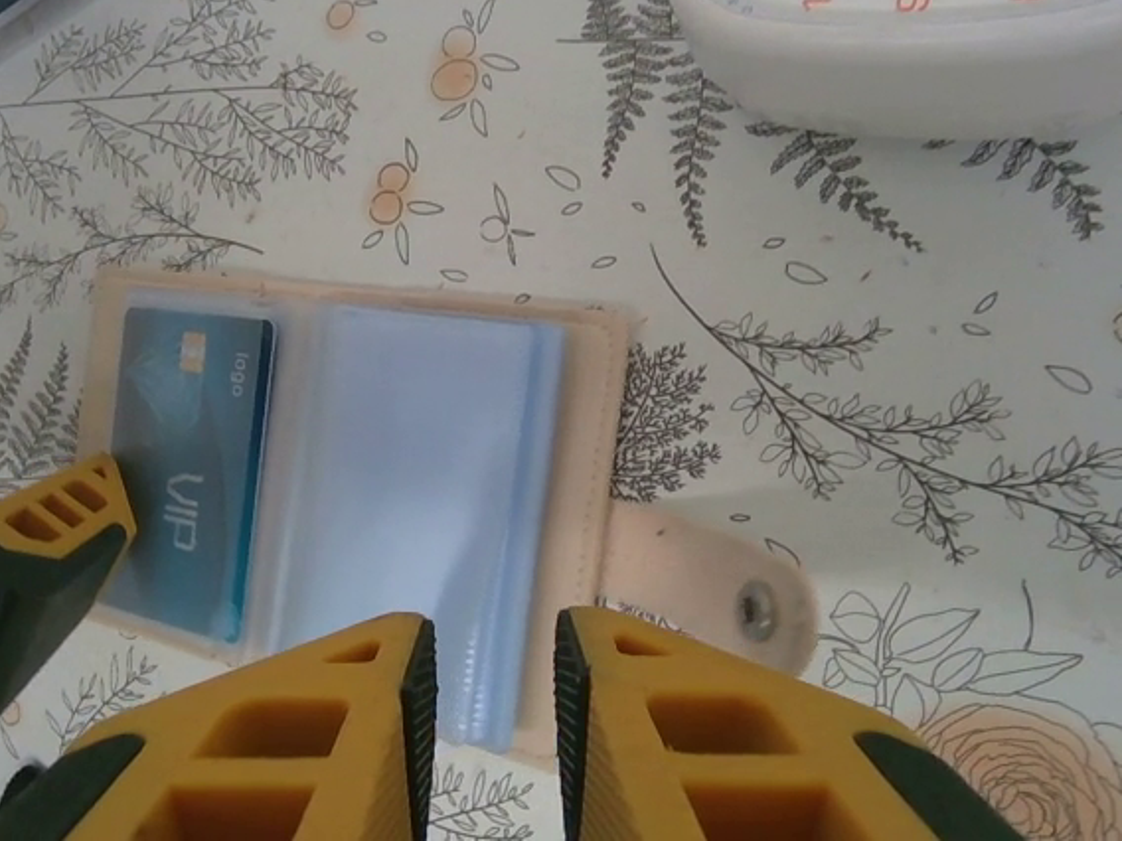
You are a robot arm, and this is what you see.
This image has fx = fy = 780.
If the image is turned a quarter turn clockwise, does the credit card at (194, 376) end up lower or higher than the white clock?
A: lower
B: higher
B
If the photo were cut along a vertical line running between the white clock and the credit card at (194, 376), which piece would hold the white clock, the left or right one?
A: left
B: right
B
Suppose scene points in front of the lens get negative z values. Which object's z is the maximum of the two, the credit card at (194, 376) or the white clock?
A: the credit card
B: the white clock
B
